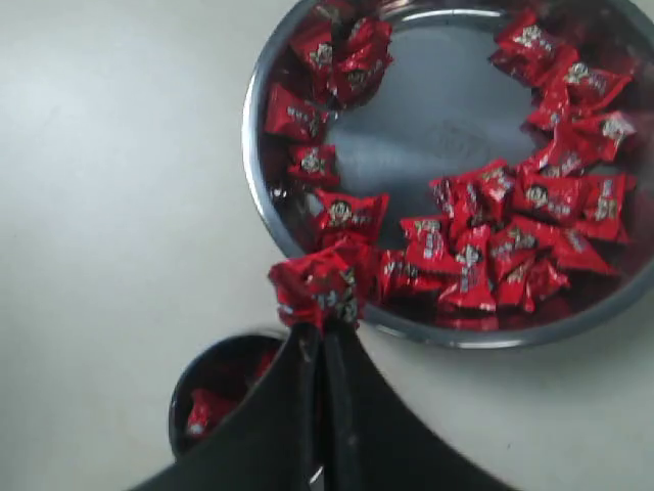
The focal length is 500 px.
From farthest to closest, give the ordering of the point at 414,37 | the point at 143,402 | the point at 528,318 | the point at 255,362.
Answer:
the point at 414,37 → the point at 143,402 → the point at 528,318 → the point at 255,362

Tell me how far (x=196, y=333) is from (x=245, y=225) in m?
0.066

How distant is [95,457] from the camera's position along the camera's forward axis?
266mm

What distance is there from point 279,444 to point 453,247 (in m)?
0.207

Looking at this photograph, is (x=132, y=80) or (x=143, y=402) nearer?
(x=143, y=402)

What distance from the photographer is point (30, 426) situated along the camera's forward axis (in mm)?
272

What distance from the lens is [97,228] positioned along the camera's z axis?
295 mm

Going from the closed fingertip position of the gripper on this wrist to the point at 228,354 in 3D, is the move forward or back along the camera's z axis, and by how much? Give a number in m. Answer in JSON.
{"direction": "forward", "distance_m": 0.088}

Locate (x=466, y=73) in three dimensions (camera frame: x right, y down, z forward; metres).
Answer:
(0.085, -0.091, 0.306)

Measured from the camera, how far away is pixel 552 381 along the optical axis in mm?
262

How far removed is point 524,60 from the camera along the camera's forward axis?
0.967 feet

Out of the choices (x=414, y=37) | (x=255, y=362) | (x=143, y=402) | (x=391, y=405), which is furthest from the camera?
(x=414, y=37)

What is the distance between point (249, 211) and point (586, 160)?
0.186m

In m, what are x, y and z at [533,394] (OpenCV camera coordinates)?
(0.107, 0.087, 0.261)

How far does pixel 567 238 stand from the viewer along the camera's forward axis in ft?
0.832

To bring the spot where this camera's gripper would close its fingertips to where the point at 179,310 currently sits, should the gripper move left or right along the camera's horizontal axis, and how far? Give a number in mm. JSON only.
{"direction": "left", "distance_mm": 81}

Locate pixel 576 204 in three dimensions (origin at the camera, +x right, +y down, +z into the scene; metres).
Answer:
(0.131, -0.011, 0.264)

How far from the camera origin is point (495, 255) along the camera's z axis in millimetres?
259

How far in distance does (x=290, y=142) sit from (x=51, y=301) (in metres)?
0.162

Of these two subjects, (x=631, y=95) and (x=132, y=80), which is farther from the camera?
(x=132, y=80)

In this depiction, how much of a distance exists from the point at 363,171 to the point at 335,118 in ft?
0.123

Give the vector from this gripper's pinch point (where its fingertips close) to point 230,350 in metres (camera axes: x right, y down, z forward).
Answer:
(-0.039, 0.020, 0.088)

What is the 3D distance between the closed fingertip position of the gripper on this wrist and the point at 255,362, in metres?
0.103

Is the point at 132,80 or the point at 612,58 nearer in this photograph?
the point at 612,58

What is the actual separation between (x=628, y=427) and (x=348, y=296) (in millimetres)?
217

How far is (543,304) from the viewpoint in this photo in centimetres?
25.0

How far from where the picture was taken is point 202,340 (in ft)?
0.907
